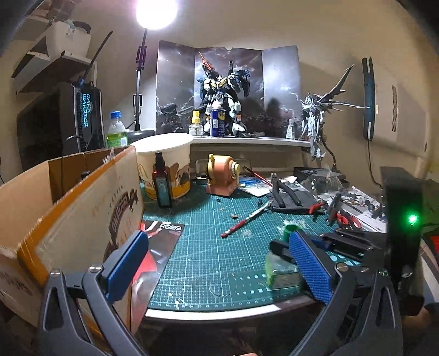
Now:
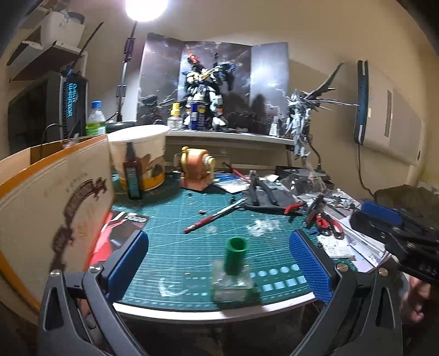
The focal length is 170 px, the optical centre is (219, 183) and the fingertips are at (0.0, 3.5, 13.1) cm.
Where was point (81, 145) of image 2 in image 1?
[117, 158]
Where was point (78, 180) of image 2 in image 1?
[117, 194]
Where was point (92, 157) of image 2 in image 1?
[125, 169]
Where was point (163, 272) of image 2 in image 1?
[210, 276]
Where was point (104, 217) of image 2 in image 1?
[138, 228]
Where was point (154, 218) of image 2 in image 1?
[189, 225]
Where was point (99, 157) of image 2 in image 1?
[130, 168]
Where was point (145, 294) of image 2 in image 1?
[197, 299]
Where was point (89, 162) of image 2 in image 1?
[124, 174]
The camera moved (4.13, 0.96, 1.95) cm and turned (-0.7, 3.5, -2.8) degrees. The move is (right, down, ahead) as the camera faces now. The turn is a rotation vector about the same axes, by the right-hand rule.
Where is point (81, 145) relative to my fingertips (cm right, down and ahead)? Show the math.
Match in image 1: (117, 158)
Lens distortion: too large to triangulate
Depth ≈ 17.7 cm
Right of the camera ≈ -19.5 cm
Down from the camera ≈ -5.4 cm
Offset = (right, down, depth) − fingertips = (-19.5, -5.4, 17.7) − (0.0, 3.5, 13.1) = (-19.5, -8.9, 4.6) cm
Would the fingertips close on that exact spot? no
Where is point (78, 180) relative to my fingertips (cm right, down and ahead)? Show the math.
Match in image 1: (117, 194)
Lens distortion: too large to triangulate
Depth ≈ 17.1 cm
Right of the camera ≈ -19.0 cm
Down from the camera ≈ -0.4 cm
Offset = (right, down, depth) − fingertips = (-19.0, -0.4, 17.1) − (0.0, 3.5, 13.1) = (-19.0, -3.9, 4.0) cm
Would the fingertips close on that exact spot? no
